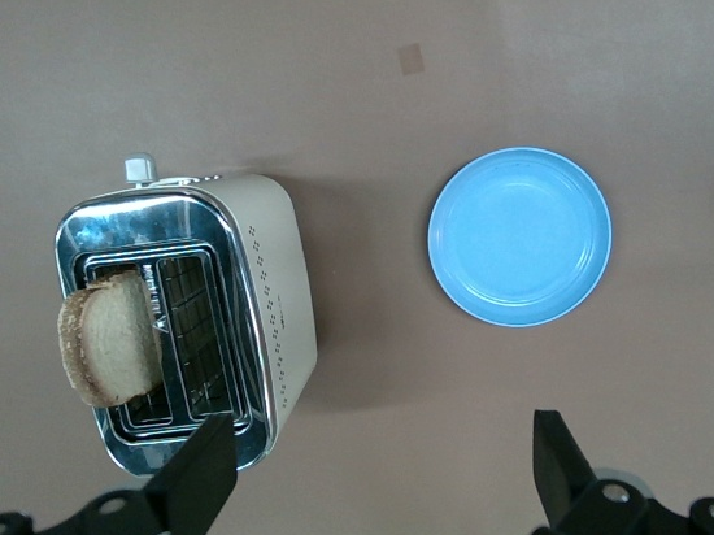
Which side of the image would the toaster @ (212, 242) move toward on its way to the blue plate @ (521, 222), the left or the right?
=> right
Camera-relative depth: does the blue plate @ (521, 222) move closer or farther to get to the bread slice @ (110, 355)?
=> closer
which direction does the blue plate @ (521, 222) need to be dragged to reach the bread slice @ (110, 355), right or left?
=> left
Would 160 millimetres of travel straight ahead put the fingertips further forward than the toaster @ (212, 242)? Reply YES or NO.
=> NO
